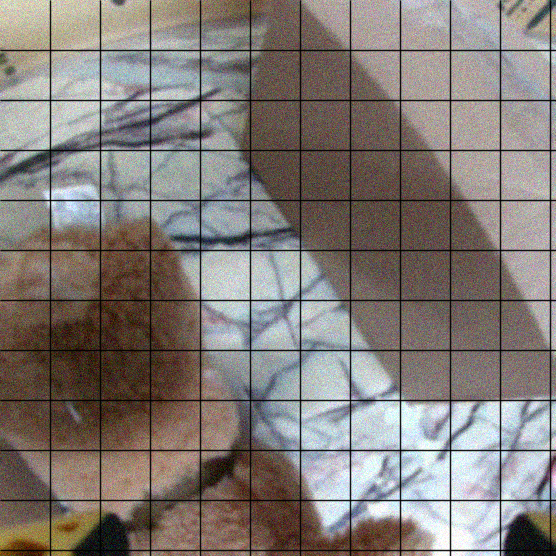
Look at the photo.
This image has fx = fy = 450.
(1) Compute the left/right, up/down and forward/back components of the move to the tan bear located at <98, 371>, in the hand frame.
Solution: 6.9 centimeters left, 0.4 centimeters up, 6.0 centimeters forward.
